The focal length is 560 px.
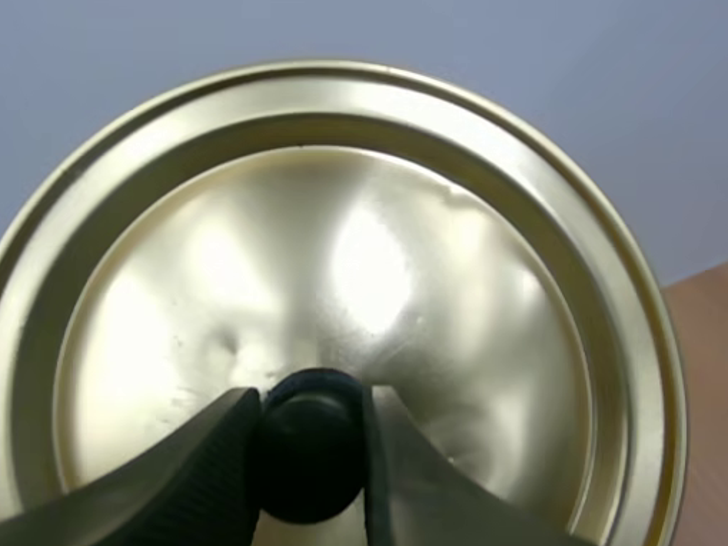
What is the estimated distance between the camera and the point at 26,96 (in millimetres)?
249

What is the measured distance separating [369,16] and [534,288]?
0.180 m

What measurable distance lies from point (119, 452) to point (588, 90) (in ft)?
1.079

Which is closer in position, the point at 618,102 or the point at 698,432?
the point at 618,102

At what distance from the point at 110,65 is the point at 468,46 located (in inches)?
7.16

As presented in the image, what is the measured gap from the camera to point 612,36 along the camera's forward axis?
326 millimetres

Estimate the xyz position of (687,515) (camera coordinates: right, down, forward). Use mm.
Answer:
(227, 170, 385)

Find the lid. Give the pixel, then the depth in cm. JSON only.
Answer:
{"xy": [335, 242], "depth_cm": 16.4}

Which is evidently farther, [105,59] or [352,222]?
[105,59]

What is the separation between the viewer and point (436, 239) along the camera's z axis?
16.4 centimetres

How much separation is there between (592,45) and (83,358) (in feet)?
1.036

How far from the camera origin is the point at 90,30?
0.241m

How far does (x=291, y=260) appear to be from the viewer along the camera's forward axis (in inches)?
6.43

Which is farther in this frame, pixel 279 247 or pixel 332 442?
pixel 279 247

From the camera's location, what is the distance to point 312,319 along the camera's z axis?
161 mm

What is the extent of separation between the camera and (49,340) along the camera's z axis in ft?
0.519

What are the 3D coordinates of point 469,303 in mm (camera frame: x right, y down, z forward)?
(31, 9, 162)

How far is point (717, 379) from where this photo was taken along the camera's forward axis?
0.449 m
